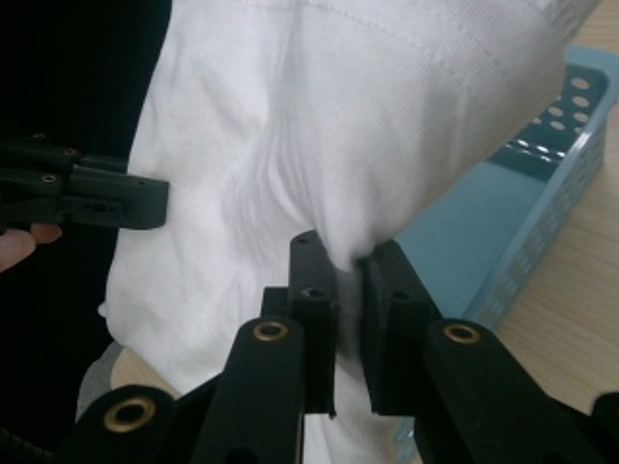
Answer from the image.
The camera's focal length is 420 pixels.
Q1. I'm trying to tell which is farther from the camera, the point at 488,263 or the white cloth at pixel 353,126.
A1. The point at 488,263.

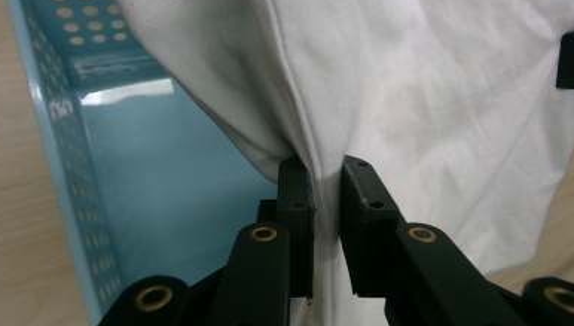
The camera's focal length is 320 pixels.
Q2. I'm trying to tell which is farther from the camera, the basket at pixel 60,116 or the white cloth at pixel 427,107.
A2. The basket.

